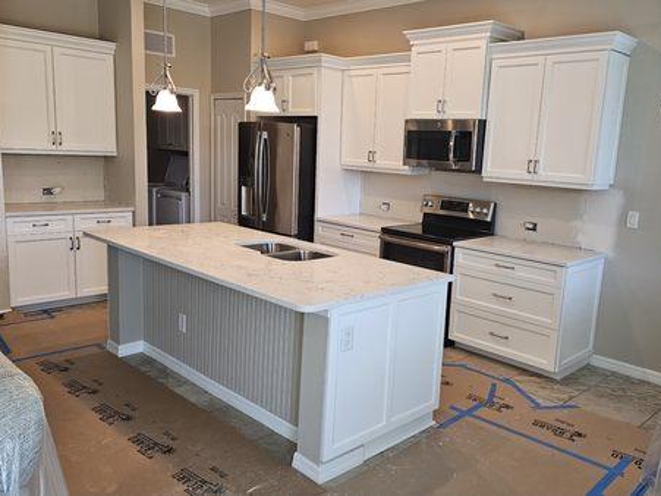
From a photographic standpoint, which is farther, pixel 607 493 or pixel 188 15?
pixel 188 15

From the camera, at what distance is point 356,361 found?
2.63m

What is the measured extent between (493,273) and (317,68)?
255cm

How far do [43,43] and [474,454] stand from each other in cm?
479

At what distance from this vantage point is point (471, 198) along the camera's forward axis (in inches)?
186

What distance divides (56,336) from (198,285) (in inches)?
64.7

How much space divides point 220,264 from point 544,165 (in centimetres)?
239

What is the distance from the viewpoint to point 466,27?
418 cm

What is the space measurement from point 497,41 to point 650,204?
1.62 m

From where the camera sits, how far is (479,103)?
4.21m

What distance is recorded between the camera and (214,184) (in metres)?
6.54

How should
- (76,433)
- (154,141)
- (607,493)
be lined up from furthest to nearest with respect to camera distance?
(154,141), (76,433), (607,493)

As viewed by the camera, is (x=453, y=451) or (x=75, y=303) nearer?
(x=453, y=451)

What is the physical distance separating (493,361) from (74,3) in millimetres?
4948

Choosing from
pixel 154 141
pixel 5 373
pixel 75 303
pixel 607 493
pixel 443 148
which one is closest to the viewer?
pixel 5 373

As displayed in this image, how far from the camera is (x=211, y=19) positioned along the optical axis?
6.29m

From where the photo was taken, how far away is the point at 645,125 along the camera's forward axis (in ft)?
12.2

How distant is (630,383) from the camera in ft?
12.5

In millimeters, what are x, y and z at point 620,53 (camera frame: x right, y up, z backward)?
(1937, 1297, -3650)

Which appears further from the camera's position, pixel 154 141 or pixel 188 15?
pixel 154 141

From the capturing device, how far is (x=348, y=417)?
266 cm

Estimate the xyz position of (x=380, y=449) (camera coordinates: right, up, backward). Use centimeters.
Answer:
(26, -103, -288)

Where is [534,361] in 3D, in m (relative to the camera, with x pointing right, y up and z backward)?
(1.43, -0.80, -3.87)
